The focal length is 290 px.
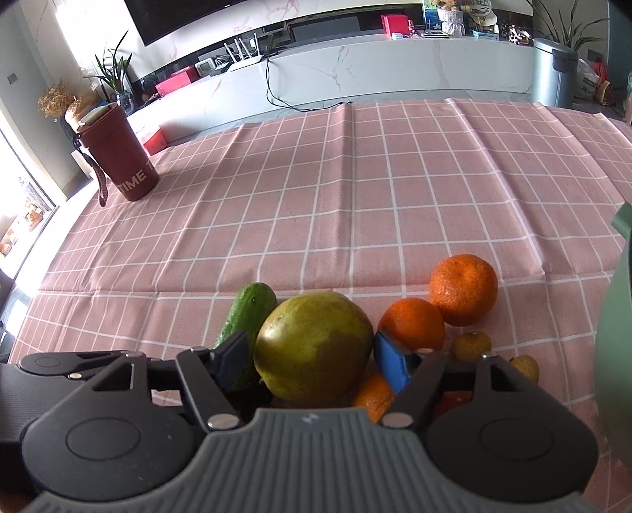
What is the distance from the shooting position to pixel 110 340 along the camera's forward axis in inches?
9.57

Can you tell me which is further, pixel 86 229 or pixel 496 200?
pixel 86 229

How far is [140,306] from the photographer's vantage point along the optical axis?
0.849 feet

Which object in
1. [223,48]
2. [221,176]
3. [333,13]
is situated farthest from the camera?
[223,48]

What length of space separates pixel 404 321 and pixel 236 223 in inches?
8.18

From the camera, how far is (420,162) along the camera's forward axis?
0.945 feet

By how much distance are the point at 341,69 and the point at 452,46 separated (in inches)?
23.85

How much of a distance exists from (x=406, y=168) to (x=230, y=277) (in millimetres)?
206

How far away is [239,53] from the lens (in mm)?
1355

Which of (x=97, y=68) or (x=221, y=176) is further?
(x=97, y=68)

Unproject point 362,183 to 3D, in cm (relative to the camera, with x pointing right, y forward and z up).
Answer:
(5.1, 28.6, 8.3)

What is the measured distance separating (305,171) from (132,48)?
6.603ft

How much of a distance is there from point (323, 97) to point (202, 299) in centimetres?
149.0

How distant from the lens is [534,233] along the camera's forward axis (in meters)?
0.20

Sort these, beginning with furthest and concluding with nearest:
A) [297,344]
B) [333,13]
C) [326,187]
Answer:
[333,13] → [326,187] → [297,344]

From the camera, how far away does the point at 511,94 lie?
44.84 inches

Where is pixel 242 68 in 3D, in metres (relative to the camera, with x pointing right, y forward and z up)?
(-0.365, 1.274, 1.044)

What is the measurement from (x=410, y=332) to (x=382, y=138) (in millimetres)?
268

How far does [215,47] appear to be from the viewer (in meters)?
1.37

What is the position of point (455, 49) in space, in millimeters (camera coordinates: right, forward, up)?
(728, 1061, 1099)

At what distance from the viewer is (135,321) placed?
249mm

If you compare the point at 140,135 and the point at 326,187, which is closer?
the point at 326,187

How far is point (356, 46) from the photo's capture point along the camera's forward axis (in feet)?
3.77
